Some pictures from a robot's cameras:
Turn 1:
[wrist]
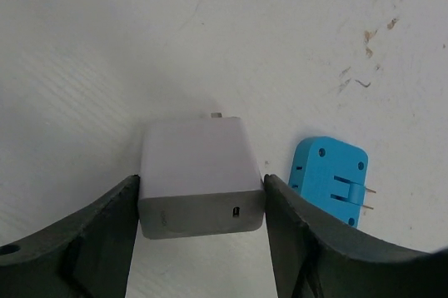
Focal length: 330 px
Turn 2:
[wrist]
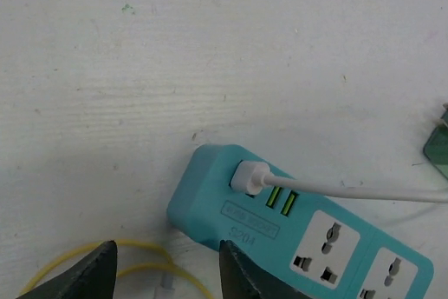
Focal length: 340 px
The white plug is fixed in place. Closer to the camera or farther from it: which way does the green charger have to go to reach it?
Closer
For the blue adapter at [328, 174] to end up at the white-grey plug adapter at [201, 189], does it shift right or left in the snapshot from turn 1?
Left
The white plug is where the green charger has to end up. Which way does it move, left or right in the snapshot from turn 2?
Left
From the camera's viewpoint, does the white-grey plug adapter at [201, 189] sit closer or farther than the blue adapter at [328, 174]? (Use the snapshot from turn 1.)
Closer
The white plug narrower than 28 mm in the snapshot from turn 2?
Yep
